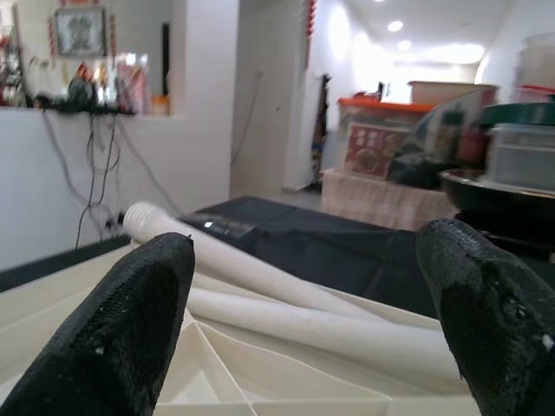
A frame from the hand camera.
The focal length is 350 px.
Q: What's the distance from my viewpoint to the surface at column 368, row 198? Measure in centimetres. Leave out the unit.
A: 122.1
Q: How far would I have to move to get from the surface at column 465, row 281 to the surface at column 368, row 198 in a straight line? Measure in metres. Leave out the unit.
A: 1.176
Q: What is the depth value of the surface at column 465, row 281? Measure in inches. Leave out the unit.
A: 3.0
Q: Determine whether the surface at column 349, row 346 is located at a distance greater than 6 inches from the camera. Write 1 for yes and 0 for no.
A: 1
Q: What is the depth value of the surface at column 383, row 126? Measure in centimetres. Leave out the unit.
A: 117.9
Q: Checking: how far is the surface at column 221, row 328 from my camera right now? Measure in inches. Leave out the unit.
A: 12.1
